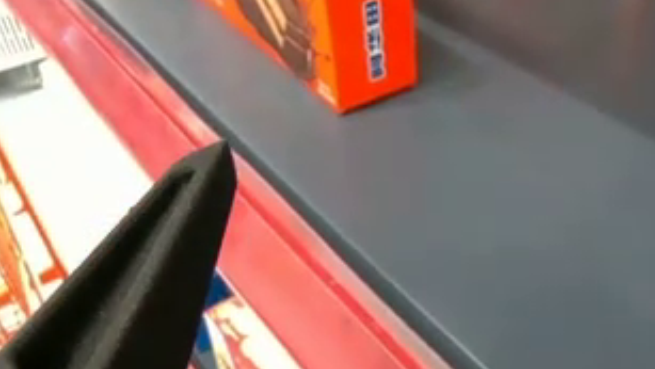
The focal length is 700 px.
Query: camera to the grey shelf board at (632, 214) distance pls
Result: 252 mm
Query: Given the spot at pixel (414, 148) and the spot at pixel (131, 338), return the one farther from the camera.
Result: the spot at pixel (414, 148)
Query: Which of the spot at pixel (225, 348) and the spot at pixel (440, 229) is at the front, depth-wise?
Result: the spot at pixel (440, 229)
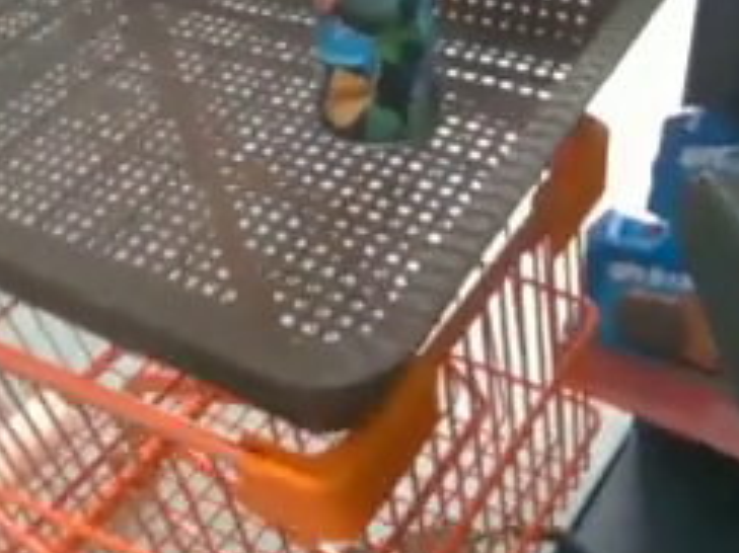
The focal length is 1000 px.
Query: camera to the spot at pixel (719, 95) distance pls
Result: 802 mm
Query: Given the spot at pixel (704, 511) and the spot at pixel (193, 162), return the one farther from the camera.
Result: the spot at pixel (704, 511)
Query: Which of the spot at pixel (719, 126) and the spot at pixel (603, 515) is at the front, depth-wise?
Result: the spot at pixel (719, 126)
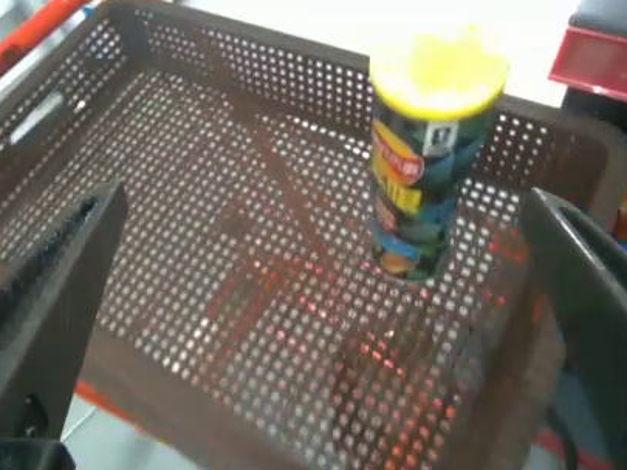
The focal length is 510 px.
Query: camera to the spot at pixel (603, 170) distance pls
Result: 394 mm
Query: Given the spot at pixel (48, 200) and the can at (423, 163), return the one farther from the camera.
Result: the spot at pixel (48, 200)
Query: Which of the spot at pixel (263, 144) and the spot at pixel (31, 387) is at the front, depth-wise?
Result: the spot at pixel (31, 387)
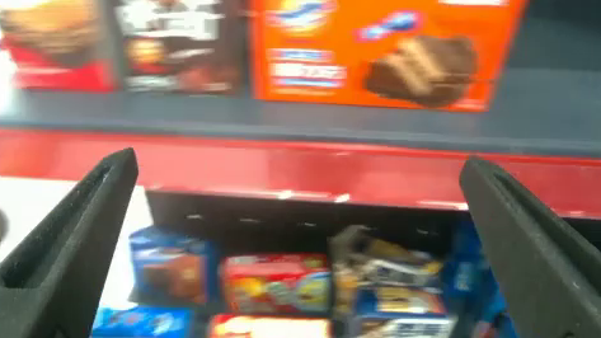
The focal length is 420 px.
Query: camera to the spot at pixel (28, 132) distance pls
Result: 288 mm
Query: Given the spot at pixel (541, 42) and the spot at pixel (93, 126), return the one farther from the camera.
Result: the spot at pixel (541, 42)
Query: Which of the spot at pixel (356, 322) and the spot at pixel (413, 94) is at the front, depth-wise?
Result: the spot at pixel (413, 94)
